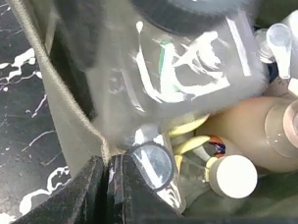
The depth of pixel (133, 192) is 10.0 cm.
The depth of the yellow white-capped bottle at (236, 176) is 27.7 cm.
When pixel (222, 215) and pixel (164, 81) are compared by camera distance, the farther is pixel (222, 215).
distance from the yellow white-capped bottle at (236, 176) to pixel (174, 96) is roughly 18.1 cm
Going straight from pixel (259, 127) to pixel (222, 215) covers 8.0 cm.
